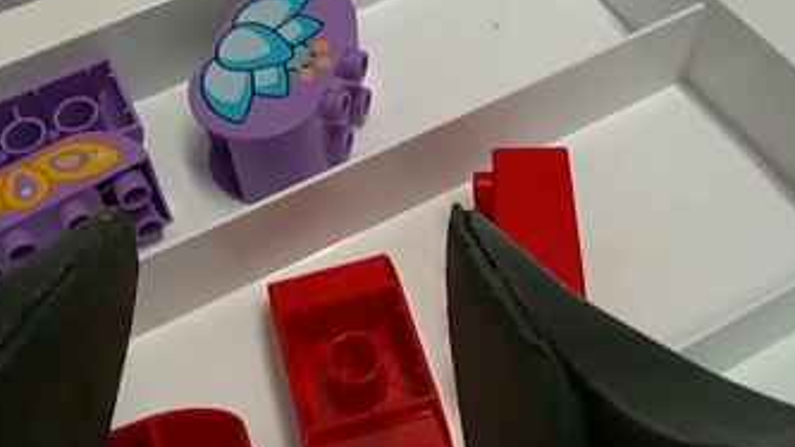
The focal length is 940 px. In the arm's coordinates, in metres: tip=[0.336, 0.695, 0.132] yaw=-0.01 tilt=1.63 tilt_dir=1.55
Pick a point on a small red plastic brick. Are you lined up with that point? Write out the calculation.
Small red plastic brick: pixel (371, 419)
Spot straight below the gripper: (326, 442)
Offset right in the picture ≈ 0.010 m
Offset up in the picture ≈ 0.005 m
Picture right, in the arm's axes = (cos(yaw), sin(yaw)) = (cos(-0.01), sin(-0.01)) = (1.000, -0.010)
Picture up, in the arm's axes = (-sin(yaw), cos(yaw)) = (0.010, 1.000)
Move = offset right * picture right + offset up * picture up = 0.010 * (1.000, -0.010) + 0.005 * (0.010, 1.000) = (0.010, 0.005) m
Goal = tip + move = (0.336, 0.695) + (0.010, 0.005) = (0.346, 0.700) m
Length of the move = sqrt(0.010^2 + 0.005^2) = 0.011 m
Lined up (within 0.02 m)? 0.011 < 0.02, so yes
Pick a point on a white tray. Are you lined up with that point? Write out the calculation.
White tray: pixel (765, 228)
Spot straight below the gripper: (326, 442)
Offset right in the picture ≈ 0.117 m
Offset up in the picture ≈ 0.062 m
Picture right, in the arm's axes = (cos(yaw), sin(yaw)) = (cos(-0.01), sin(-0.01)) = (1.000, -0.010)
Picture up, in the arm's axes = (-sin(yaw), cos(yaw)) = (0.010, 1.000)
Move = offset right * picture right + offset up * picture up = 0.117 * (1.000, -0.010) + 0.062 * (0.010, 1.000) = (0.118, 0.061) m
Goal = tip + move = (0.336, 0.695) + (0.118, 0.061) = (0.454, 0.756) m
Length of the move = sqrt(0.118^2 + 0.061^2) = 0.133 m
Lined up (within 0.02 m)? 0.133 >= 0.02, so no
